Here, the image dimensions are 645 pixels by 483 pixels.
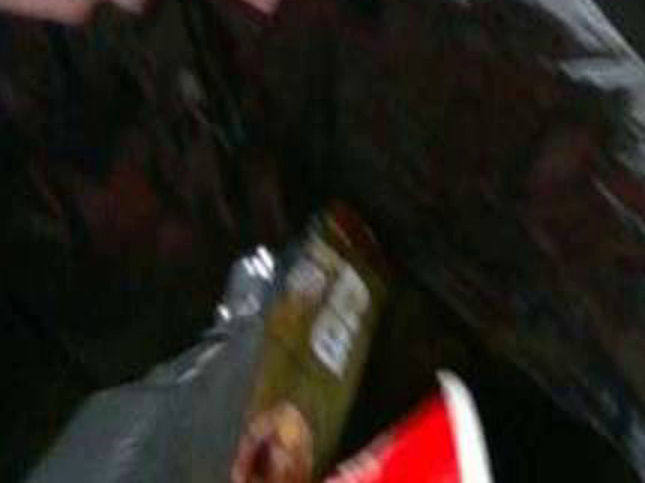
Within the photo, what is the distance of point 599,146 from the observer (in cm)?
21.1

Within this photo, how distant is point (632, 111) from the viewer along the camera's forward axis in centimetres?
20.0

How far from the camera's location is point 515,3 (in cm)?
20.7

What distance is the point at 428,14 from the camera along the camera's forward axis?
22.4cm

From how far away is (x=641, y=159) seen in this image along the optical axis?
20.1cm

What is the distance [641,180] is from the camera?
0.665 ft
